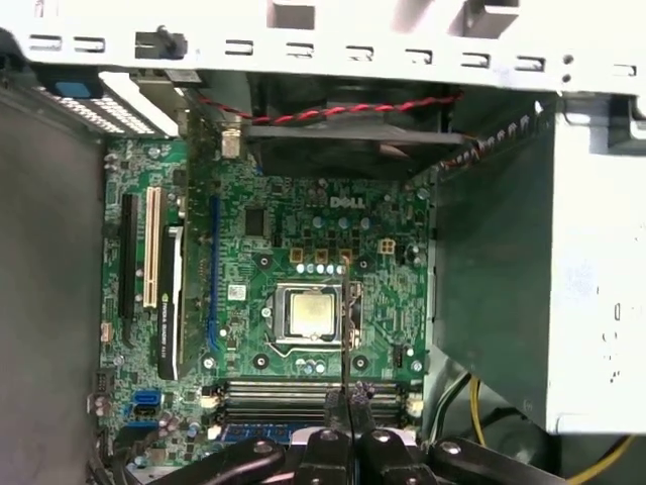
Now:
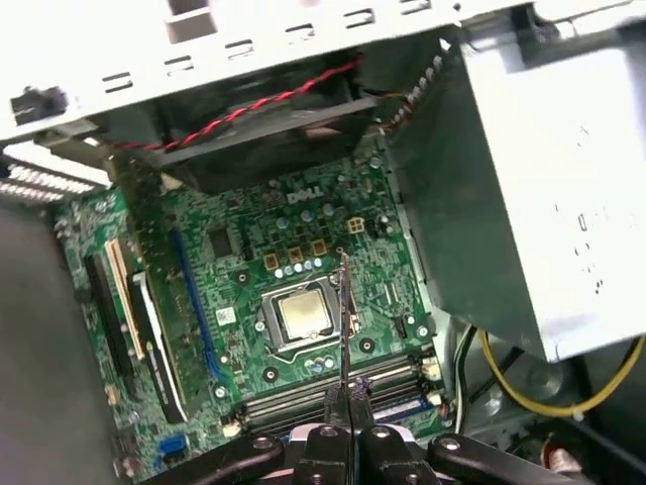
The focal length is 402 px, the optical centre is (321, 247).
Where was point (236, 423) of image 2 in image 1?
[215, 397]
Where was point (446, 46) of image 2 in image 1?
[538, 110]
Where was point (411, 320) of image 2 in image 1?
[410, 352]
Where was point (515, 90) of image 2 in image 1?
[592, 170]
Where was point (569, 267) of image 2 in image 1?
[592, 349]
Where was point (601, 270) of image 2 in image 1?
[621, 361]
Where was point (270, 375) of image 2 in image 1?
[260, 361]
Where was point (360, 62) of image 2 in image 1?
[459, 99]
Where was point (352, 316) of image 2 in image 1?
[355, 331]
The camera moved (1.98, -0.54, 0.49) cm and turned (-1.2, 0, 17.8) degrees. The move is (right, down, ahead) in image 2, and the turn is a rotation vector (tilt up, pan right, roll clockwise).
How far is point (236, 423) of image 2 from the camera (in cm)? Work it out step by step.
In image 1: (215, 397)
Lens distortion: small
Corrected for the turn = (215, 397) rotated by (1.2, 0, -17.8) degrees = (265, 413)
Disparity in x = 265 − 236 = 29 px
Pixels from centre = 265 − 321 = -56 px
Depth = (focal length × move right − pixels from centre × move ahead) ÷ disparity = (402 × 1.98 − (-56) × 0.49) ÷ 29 = (795.96 − (-27.44)) ÷ 29 = 823.4 ÷ 29 = 28.4 cm
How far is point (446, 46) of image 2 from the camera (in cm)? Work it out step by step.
In image 1: (538, 110)
Lens distortion: small
Corrected for the turn = (538, 110) rotated by (1.2, 0, -17.8) degrees = (486, 40)
Disparity in x = 486 − 446 = 40 px
Pixels from centre = 486 − 321 = 165 px
Depth = (focal length × move right − pixels from centre × move ahead) ÷ disparity = (402 × 1.98 − 165 × 0.49) ÷ 40 = (795.96 − 80.85) ÷ 40 = 715.11 ÷ 40 = 17.9 cm
